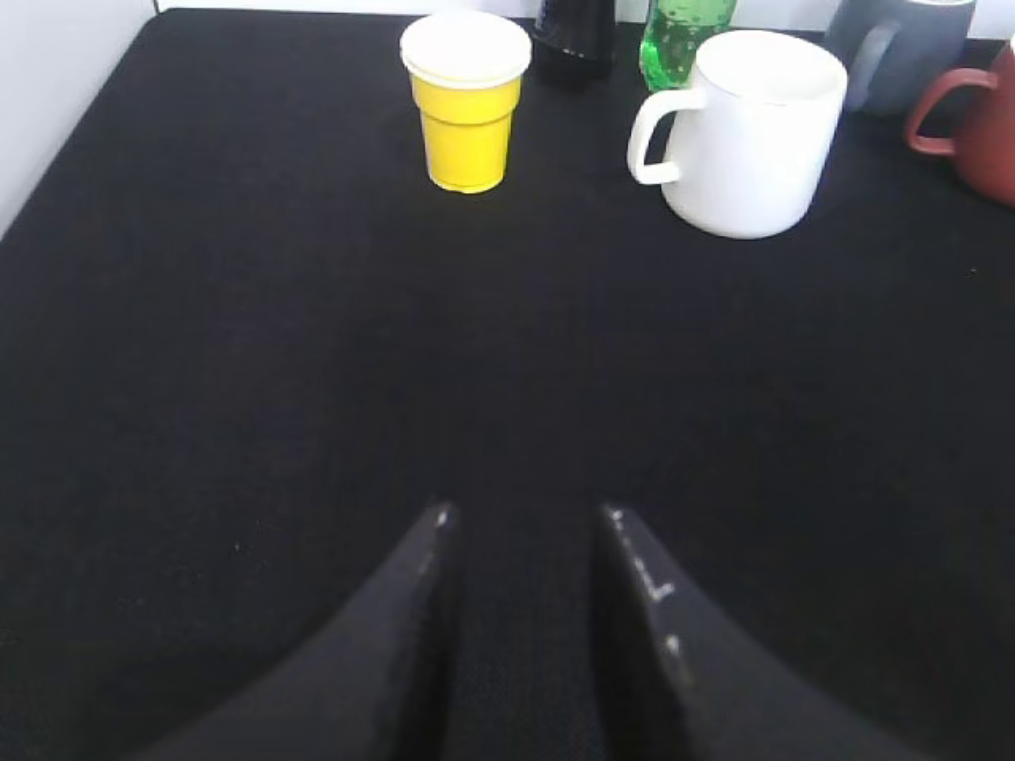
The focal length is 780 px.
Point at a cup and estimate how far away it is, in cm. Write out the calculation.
Location: (738, 173)
Edge pixels: (702, 226), (764, 31)
Size in the image = sqrt((764 - 702)**2 + (226 - 31)**2) = 205 px
Real size ~ 11.6 cm
Distance = focal length * real size / size in the image = 780 * 11.6 / 205 = 44.1 cm
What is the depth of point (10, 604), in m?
0.287
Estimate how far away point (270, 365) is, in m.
0.370
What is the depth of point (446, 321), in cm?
39.5
